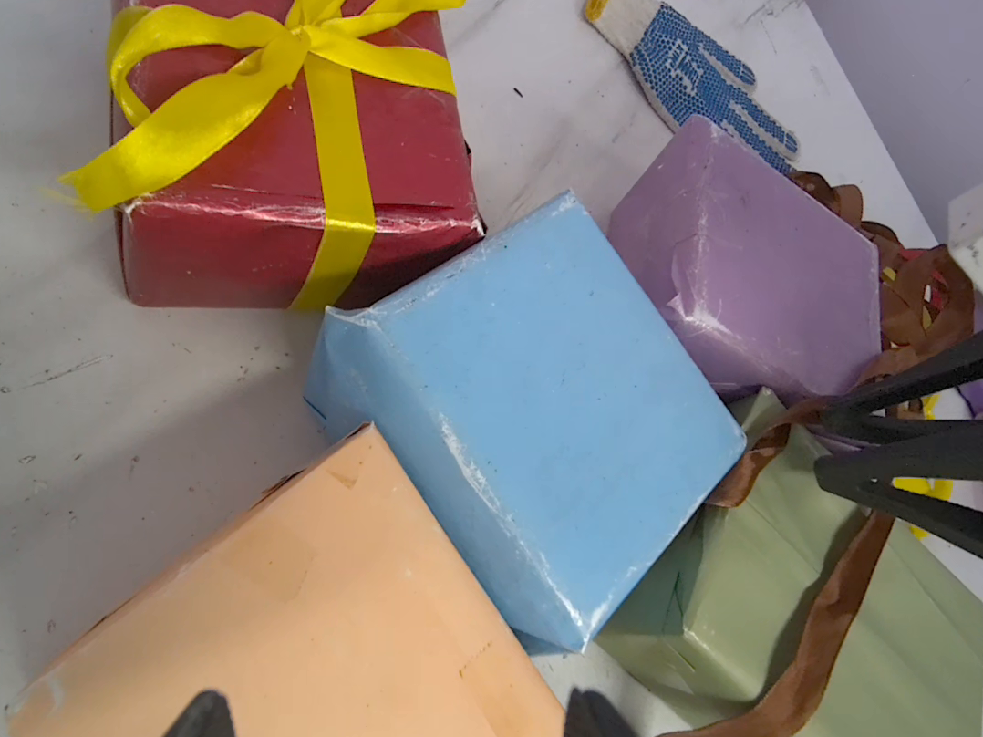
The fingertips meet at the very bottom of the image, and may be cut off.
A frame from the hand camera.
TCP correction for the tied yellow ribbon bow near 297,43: 4 cm to the left and 9 cm up
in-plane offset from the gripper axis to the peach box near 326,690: 2 cm to the left and 7 cm down
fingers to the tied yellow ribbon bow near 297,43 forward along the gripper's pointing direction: 19 cm
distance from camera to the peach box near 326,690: 18 cm
